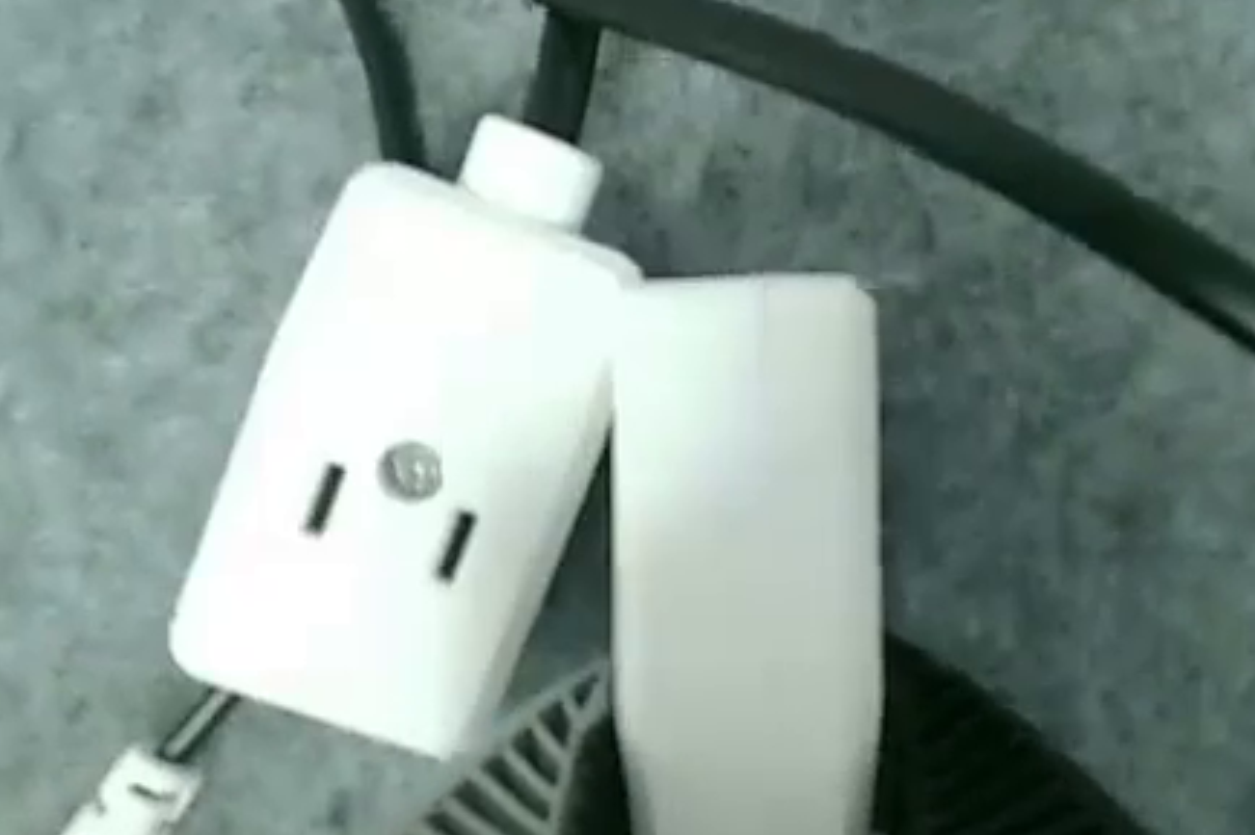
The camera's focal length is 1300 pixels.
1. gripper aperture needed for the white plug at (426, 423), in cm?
Around 2.9cm, I'd say.
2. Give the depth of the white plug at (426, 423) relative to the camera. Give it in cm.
That's 11.0cm.
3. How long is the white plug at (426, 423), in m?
I'd put the white plug at (426, 423) at 0.053m.
